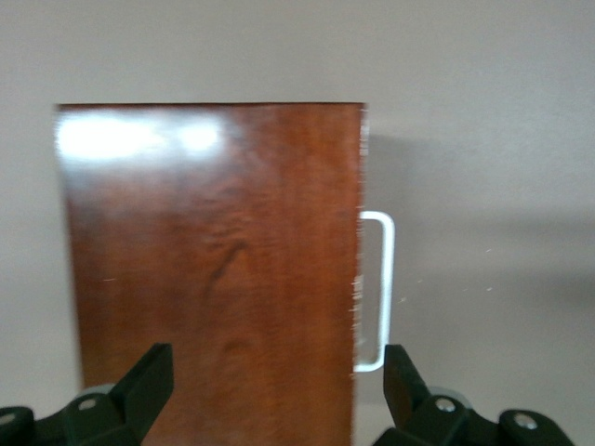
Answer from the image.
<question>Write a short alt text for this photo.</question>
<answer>A robot gripper faces a reddish-brown panel with a pale handle on its right side, against a plain grey background.</answer>
<question>Depth of the point at 46,321 from the viewer?</question>
<answer>The range from the camera to the point at 46,321 is 22.3 in.</answer>
<question>How far does the handle at pixel 386,287 sit from the box at pixel 215,260?</question>
<answer>From the box at pixel 215,260 to the handle at pixel 386,287 it is 11.6 in.</answer>
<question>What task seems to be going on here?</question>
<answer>The gripper seems to be reaching toward the handle, perhaps to pull something open.</answer>
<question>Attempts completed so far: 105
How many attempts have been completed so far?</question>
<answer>105 attempts</answer>
<question>Depth check: which is nearer the camera, the handle at pixel 386,287 or the box at pixel 215,260?</question>
<answer>The handle at pixel 386,287 and the box at pixel 215,260 differ in depth, and the closer of them is the box.</answer>
<question>depth from camera for the point at 39,76</question>
<answer>Relative to the camera, the point at 39,76 sits at a depth of 20.1 in.</answer>
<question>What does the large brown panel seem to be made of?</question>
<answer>Wood, or a wood-look finish</answer>
